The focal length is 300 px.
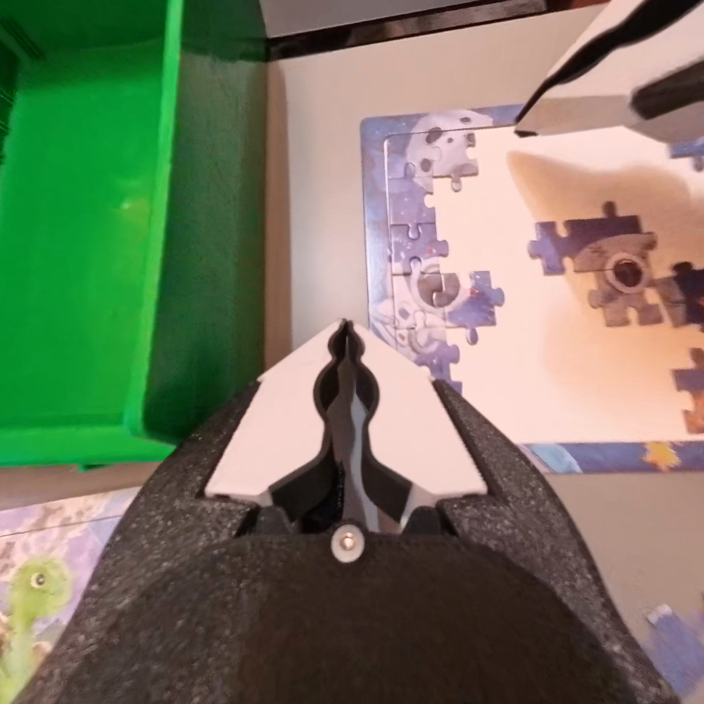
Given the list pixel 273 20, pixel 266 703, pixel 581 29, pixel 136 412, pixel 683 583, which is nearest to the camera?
pixel 266 703

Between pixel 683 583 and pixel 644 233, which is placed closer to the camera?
pixel 683 583

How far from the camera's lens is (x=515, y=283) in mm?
165

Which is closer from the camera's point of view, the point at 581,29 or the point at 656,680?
the point at 656,680

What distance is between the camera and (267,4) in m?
0.21

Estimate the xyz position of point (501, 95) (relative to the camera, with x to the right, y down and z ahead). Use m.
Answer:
(0.095, -0.162, 0.187)

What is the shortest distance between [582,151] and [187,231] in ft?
0.73

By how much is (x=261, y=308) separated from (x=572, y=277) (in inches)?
6.84

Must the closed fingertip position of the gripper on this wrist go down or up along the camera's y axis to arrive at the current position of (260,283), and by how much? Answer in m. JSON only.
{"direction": "up", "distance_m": 0.025}

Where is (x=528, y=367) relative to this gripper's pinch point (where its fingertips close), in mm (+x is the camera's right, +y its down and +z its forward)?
(93, 23, 4)

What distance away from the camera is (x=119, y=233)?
18.9cm

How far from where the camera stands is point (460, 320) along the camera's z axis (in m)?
0.16

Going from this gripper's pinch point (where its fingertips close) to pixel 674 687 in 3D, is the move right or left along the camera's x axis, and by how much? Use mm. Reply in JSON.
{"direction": "right", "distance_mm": 138}

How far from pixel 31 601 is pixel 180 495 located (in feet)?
0.61

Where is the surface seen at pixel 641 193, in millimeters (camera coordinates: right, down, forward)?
(165, -90, 169)

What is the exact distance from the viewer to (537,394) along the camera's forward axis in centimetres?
15.4

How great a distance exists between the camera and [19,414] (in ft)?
0.57

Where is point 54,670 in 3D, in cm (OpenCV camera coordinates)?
(-4.2, 4.5, 4.1)

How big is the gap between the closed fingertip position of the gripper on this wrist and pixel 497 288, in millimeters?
85

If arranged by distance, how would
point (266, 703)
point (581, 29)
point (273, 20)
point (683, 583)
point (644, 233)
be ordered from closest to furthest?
point (266, 703) → point (683, 583) → point (644, 233) → point (581, 29) → point (273, 20)

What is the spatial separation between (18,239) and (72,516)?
0.18m

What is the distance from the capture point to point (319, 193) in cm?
18.5

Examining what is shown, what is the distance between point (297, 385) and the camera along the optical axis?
0.306 feet

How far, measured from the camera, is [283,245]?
7.13 inches

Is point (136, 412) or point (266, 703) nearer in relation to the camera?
point (266, 703)

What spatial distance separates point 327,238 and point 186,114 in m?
0.10

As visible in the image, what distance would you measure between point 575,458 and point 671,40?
16.5 centimetres
